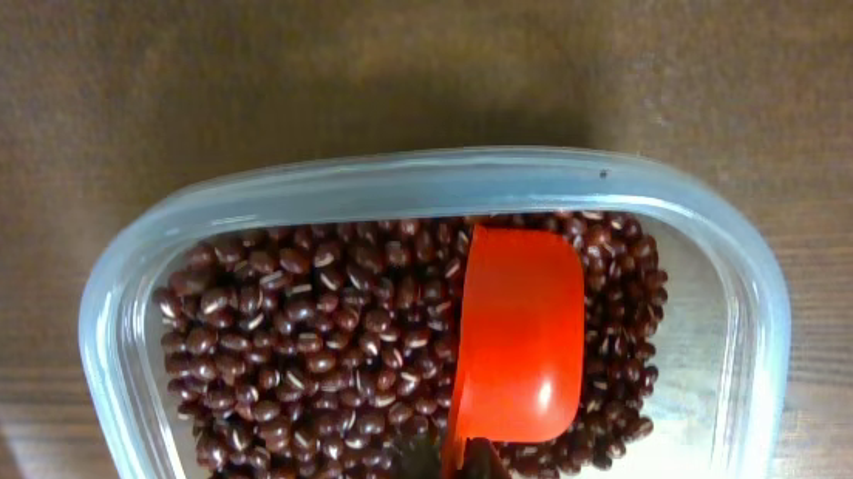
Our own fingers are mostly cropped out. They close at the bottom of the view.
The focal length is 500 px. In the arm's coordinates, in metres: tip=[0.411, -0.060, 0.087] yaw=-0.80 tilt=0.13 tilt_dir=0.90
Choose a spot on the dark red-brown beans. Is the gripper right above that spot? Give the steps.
Dark red-brown beans: at (311, 371)
Spot straight below the gripper: (465, 295)
Offset right in the picture ≈ -0.040 m
Offset up in the picture ≈ -0.001 m
Picture right, in the arm's axes = (cos(yaw), sin(yaw)) = (cos(-0.80), sin(-0.80)) = (0.697, -0.717)
Picture up, in the arm's axes = (-sin(yaw), cos(yaw)) = (0.717, 0.697)
Move = offset right · picture right + offset up · picture up = -0.040 · (0.697, -0.717) + (-0.001) · (0.717, 0.697) = (-0.029, 0.028) m
Goal = tip + move = (0.411, -0.060) + (-0.029, 0.028) = (0.382, -0.032) m
Length of the move = √((-0.029)² + 0.028²) = 0.040 m
Lined up (within 0.02 m)? 0.040 ≥ 0.02, so no
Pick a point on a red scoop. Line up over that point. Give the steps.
Red scoop: at (513, 348)
Spot straight below the gripper: (465, 295)
Offset right in the picture ≈ 0.011 m
Offset up in the picture ≈ 0.014 m, after correcting for the viewing angle (in raw pixels, the point is below the landing spot)
Picture right, in the arm's axes = (cos(yaw), sin(yaw)) = (cos(-0.80), sin(-0.80)) = (0.697, -0.717)
Picture up, in the arm's axes = (-sin(yaw), cos(yaw)) = (0.717, 0.697)
Move = offset right · picture right + offset up · picture up = 0.011 · (0.697, -0.717) + 0.014 · (0.717, 0.697) = (0.018, 0.002) m
Goal = tip + move = (0.411, -0.060) + (0.018, 0.002) = (0.429, -0.058) m
Length of the move = √(0.018² + 0.002²) = 0.018 m
Lined up before moving (within 0.02 m)? 0.018 < 0.02, so yes
